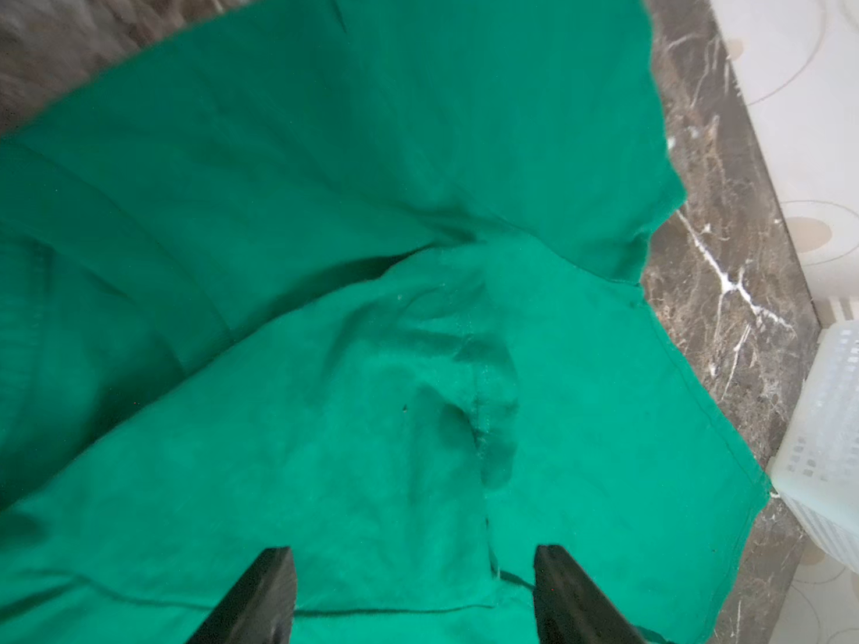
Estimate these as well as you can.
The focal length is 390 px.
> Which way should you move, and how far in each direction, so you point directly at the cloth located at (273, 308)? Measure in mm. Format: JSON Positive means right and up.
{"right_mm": -50, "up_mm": 34}
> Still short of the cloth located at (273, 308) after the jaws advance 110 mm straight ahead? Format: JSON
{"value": false}
